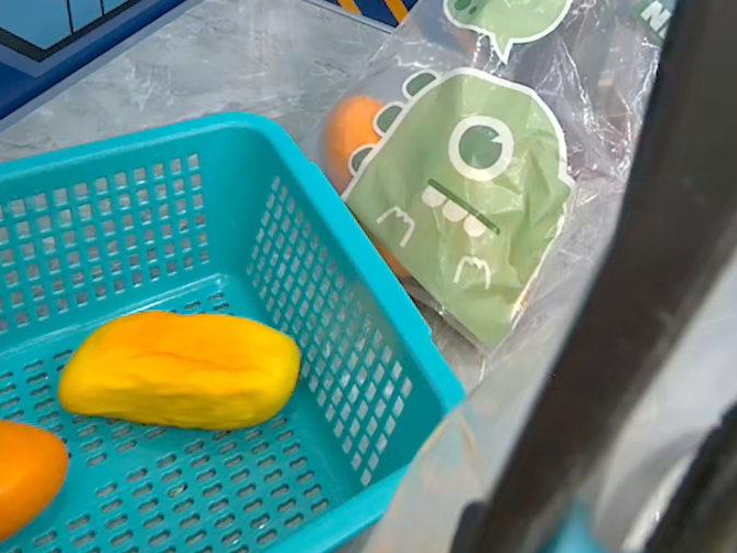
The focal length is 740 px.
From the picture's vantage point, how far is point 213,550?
0.431 metres

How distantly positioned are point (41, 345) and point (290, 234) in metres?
0.156

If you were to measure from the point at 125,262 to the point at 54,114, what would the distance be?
20.5 cm

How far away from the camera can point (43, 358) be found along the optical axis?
1.625ft

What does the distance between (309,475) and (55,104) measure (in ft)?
1.226

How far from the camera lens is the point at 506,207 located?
488 mm

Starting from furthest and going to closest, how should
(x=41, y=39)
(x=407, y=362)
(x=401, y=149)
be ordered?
(x=41, y=39) > (x=401, y=149) > (x=407, y=362)

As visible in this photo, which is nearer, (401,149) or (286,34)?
(401,149)

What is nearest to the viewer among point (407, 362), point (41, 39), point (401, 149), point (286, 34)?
point (407, 362)

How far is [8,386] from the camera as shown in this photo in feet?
1.586

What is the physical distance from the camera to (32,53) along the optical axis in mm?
659

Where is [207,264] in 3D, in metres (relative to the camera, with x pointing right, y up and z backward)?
(-0.103, 0.012, -0.534)

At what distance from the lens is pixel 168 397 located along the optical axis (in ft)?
1.441

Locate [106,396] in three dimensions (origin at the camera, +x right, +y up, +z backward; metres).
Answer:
(-0.133, -0.053, -0.444)

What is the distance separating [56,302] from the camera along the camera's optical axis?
49.6cm

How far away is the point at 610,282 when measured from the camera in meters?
0.065

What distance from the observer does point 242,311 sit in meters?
0.528

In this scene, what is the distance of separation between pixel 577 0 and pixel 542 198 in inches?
5.85

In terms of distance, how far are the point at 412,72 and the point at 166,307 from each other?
0.728 ft

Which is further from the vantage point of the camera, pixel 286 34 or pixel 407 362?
pixel 286 34

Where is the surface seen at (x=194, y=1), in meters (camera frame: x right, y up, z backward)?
(-0.178, 0.272, -0.783)

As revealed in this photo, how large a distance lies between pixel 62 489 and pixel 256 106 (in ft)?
1.092
